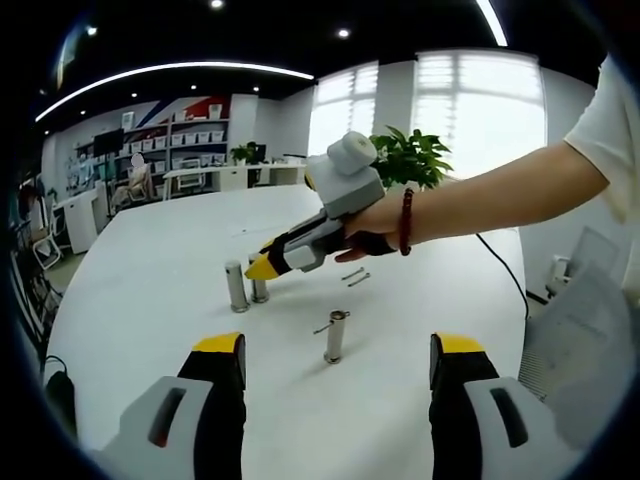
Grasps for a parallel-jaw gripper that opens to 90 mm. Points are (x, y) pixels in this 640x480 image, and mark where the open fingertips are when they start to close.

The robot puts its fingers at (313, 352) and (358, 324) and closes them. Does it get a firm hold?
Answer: Yes

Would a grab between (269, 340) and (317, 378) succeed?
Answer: No

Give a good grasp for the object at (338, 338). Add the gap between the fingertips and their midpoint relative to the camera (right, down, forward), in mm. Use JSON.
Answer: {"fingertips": [[328, 316], [344, 362]], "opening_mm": 58, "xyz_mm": [1, 86, 181]}

